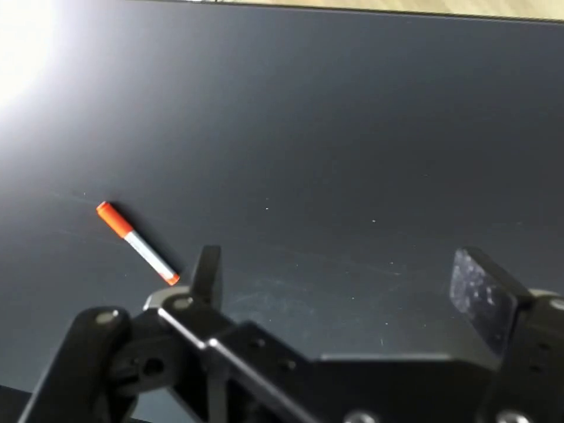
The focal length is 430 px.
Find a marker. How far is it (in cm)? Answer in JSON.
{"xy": [108, 215], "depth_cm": 53.8}
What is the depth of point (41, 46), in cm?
45.8
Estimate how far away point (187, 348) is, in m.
0.108
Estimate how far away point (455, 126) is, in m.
0.411
